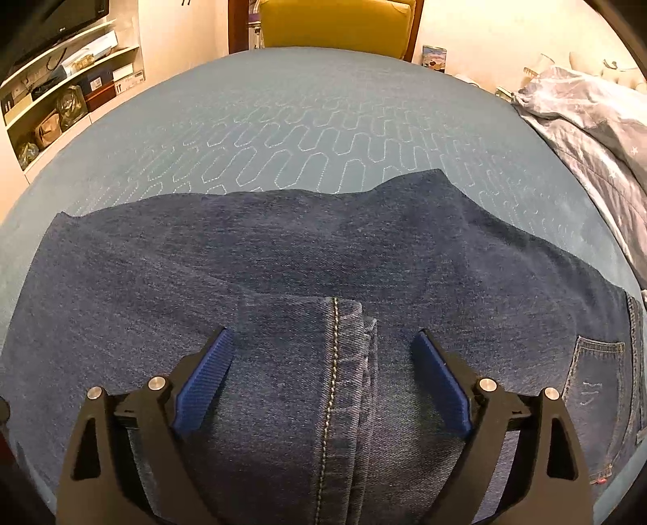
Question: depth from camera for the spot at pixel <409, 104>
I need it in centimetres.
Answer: 37.5cm

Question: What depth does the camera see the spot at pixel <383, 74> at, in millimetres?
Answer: 543mm

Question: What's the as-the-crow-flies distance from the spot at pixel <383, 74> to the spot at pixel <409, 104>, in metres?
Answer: 0.296m

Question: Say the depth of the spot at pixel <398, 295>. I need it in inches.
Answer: 5.0in

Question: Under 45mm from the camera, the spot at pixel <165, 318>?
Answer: no

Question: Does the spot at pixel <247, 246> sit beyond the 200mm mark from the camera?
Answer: no

